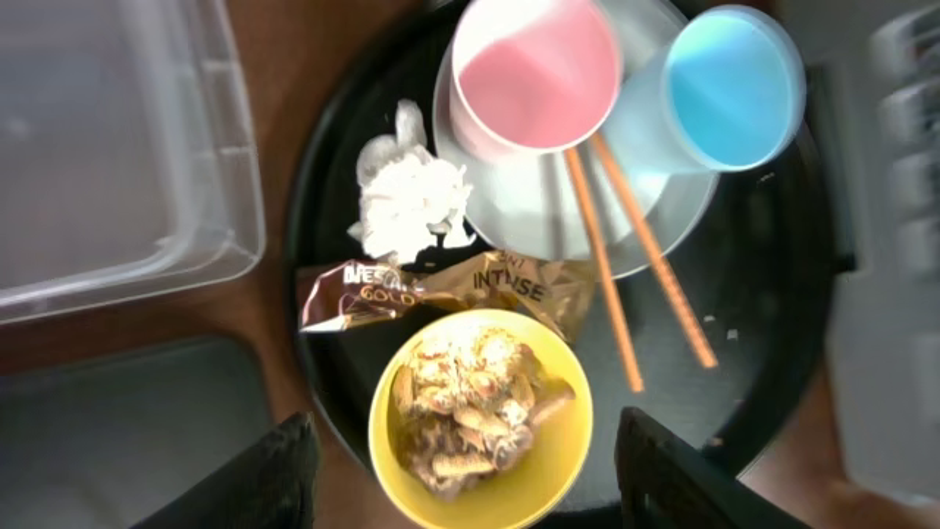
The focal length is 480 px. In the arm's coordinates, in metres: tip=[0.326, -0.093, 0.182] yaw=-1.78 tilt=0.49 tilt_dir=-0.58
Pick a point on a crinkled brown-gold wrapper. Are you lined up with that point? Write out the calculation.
Crinkled brown-gold wrapper: at (363, 293)
Where the gripper would land: (406, 320)
Offset right in the picture: about -0.024 m
Offset up in the picture: about 0.017 m
Picture right, in the arm's axes = (cos(yaw), sin(yaw)) = (cos(-1.78), sin(-1.78)) = (-0.208, -0.978)
Picture up, in the arm's axes = (-sin(yaw), cos(yaw)) = (0.978, -0.208)
Move = offset right * picture right + offset up * picture up = -0.024 * (-0.208, -0.978) + 0.017 * (0.978, -0.208) = (0.022, 0.020) m
Goal = tip + move = (0.326, -0.093) + (0.022, 0.020) = (0.348, -0.073) m
Distance to move = sqrt(0.022^2 + 0.020^2) = 0.030 m
Lined up (within 0.02 m)? 0.030 >= 0.02, so no
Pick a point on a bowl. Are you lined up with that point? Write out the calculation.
Bowl: at (514, 498)
Where the gripper would land: (406, 320)
Offset right in the picture: about 0.059 m
Offset up in the picture: about -0.096 m
Picture right, in the arm's axes = (cos(yaw), sin(yaw)) = (cos(-1.78), sin(-1.78)) = (-0.208, -0.978)
Picture up, in the arm's axes = (-sin(yaw), cos(yaw)) = (0.978, -0.208)
Move = offset right * picture right + offset up * picture up = 0.059 * (-0.208, -0.978) + (-0.096) * (0.978, -0.208) = (-0.106, -0.038) m
Goal = tip + move = (0.326, -0.093) + (-0.106, -0.038) = (0.220, -0.131) m
Distance to move = sqrt((-0.106)^2 + (-0.038)^2) = 0.113 m
Lined up (within 0.02 m)? 0.113 >= 0.02, so no
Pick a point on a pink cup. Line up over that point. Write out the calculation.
Pink cup: at (536, 60)
Where the gripper would land: (406, 320)
Offset right in the picture: about 0.060 m
Offset up in the picture: about 0.136 m
Picture right, in the arm's axes = (cos(yaw), sin(yaw)) = (cos(-1.78), sin(-1.78)) = (-0.208, -0.978)
Picture up, in the arm's axes = (-sin(yaw), cos(yaw)) = (0.978, -0.208)
Move = offset right * picture right + offset up * picture up = 0.060 * (-0.208, -0.978) + 0.136 * (0.978, -0.208) = (0.121, -0.087) m
Goal = tip + move = (0.326, -0.093) + (0.121, -0.087) = (0.447, -0.180) m
Distance to move = sqrt(0.121^2 + (-0.087)^2) = 0.149 m
Lined up to begin with (within 0.02 m)? 0.149 >= 0.02, so no
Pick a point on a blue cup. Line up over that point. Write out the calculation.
Blue cup: at (707, 116)
Where the gripper would land: (406, 320)
Offset right in the picture: about 0.166 m
Offset up in the picture: about 0.120 m
Picture right, in the arm's axes = (cos(yaw), sin(yaw)) = (cos(-1.78), sin(-1.78)) = (-0.208, -0.978)
Picture up, in the arm's axes = (-sin(yaw), cos(yaw)) = (0.978, -0.208)
Move = offset right * picture right + offset up * picture up = 0.166 * (-0.208, -0.978) + 0.120 * (0.978, -0.208) = (0.083, -0.187) m
Goal = tip + move = (0.326, -0.093) + (0.083, -0.187) = (0.409, -0.280) m
Distance to move = sqrt(0.083^2 + (-0.187)^2) = 0.205 m
Lined up to begin with (within 0.02 m)? 0.205 >= 0.02, so no
